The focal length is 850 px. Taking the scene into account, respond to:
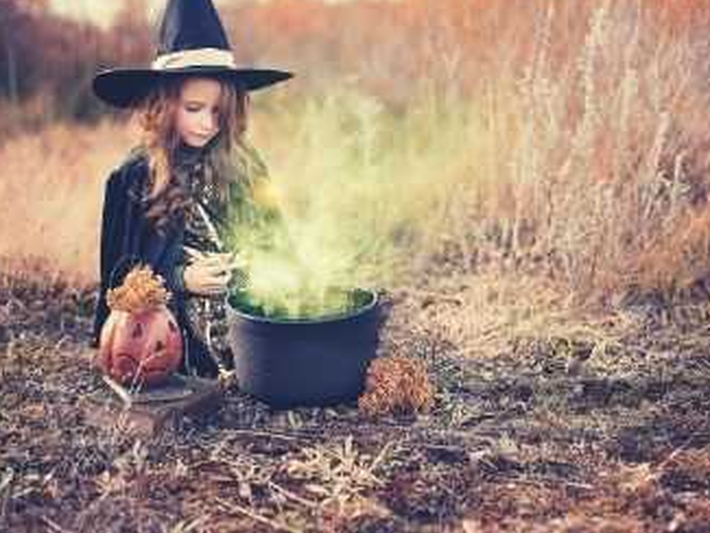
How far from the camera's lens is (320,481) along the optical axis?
2496 millimetres

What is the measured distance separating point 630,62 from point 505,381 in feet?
7.05

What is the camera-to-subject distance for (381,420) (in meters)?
2.88

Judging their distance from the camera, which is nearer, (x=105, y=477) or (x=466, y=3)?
(x=105, y=477)

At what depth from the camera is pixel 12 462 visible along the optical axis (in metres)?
2.64

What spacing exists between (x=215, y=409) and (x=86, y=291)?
1507 mm

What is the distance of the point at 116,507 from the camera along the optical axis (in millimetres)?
2342

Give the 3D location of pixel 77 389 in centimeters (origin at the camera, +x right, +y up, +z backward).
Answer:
(-101, -44, -317)

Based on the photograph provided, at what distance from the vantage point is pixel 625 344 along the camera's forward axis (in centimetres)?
350

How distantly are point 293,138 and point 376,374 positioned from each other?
4.11 meters

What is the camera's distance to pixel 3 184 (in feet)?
16.0

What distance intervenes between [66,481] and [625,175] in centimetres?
313

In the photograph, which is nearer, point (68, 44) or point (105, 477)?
point (105, 477)

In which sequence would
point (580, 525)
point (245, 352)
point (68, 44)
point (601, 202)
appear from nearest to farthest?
point (580, 525) < point (245, 352) < point (601, 202) < point (68, 44)

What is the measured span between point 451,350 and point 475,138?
1980 millimetres

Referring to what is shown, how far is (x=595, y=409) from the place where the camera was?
294 centimetres

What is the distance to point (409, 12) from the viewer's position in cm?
578

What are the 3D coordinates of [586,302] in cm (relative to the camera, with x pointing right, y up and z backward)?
(104, -16, -378)

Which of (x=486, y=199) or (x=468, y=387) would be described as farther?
(x=486, y=199)

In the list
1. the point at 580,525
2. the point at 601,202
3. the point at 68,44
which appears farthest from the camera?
the point at 68,44

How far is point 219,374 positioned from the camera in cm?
313

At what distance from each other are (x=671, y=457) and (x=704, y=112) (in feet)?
9.67

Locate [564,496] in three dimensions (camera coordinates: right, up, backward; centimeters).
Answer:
(58, -63, -238)
